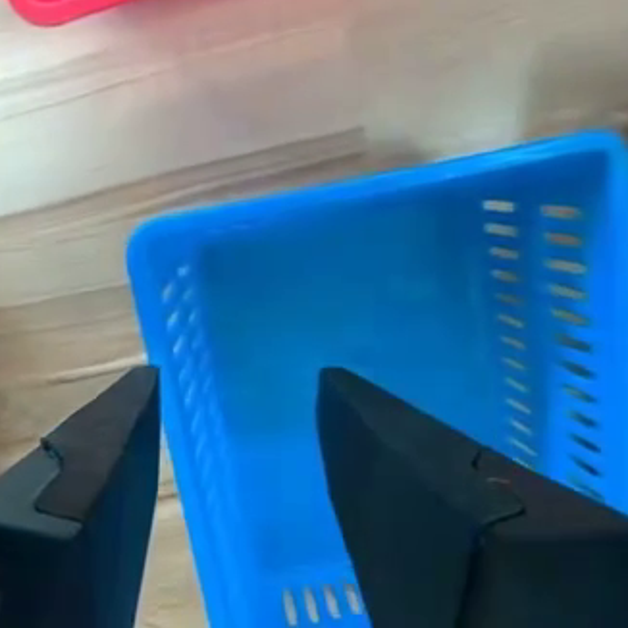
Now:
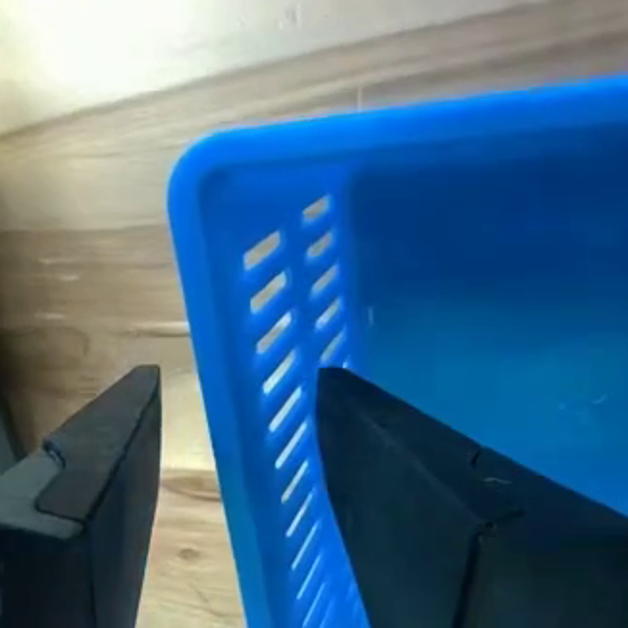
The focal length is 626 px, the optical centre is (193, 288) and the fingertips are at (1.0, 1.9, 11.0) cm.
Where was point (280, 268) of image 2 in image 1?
[176, 305]
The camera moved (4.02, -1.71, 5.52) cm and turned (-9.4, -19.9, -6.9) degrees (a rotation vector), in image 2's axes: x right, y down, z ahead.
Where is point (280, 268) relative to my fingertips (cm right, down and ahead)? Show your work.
In image 1: (176, 305)
Lens distortion: small
Without the rotation = (176, 305) rotated by (9.4, 19.9, 6.9) degrees = (406, 211)
Shift in x = 406 − 280 = 126 px
Pixels from centre = 406 − 193 = 213 px
Depth = (focal length × move right − pixels from centre × move ahead) ÷ shift = (626 × 4.02 − 213 × 5.52) ÷ 126 = (2516.52 − 1175.76) ÷ 126 = 1340.76 ÷ 126 = 10.6 cm
Right of the camera = (x − centre x) × depth ÷ focal length = (280 − 193) × 10.6 ÷ 626 = 1.5 cm
Down from the camera = (y − centre y) × depth ÷ focal length = (268 − 288) × 10.6 ÷ 626 = -0.3 cm
Offset = (right, down, depth) − fingertips = (1.5, -0.3, 10.6) − (1.0, 1.9, 11.0) = (0.5, -2.2, -0.4) cm
If I closed now, would that point be between the fingertips? no
